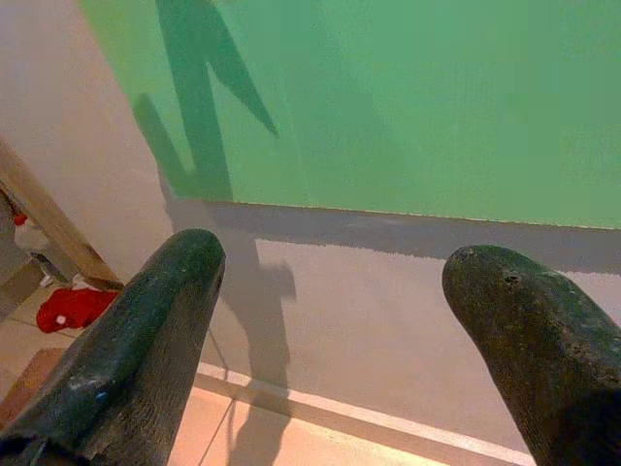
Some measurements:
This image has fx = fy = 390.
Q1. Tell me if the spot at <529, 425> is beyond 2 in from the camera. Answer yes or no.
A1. yes

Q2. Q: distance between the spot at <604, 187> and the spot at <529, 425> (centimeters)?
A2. 25.4 cm

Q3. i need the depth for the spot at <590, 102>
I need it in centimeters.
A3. 23.2 cm

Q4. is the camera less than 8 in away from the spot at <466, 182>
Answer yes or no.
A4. no

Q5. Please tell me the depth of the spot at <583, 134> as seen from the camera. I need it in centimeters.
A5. 24.4 cm

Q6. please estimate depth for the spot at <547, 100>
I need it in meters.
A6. 0.240 m

